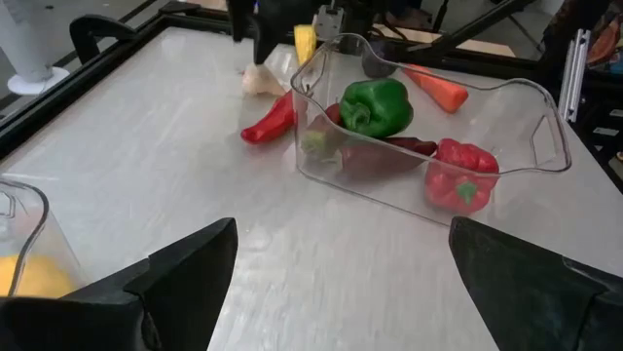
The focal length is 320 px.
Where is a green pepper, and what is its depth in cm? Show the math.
Position in the image: (375, 107)
Endpoints: (340, 113), (409, 105)
Size in pixels = √((409 - 340)² + (113 - 105)²) = 69 px
Actual size ≈ 7.7 cm
Distance from the camera = focal length · actual size / size in pixels = 320 · 7.7 / 69 = 35.7 cm
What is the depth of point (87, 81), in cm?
43.6
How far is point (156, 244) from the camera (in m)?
0.285
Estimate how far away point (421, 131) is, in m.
0.452
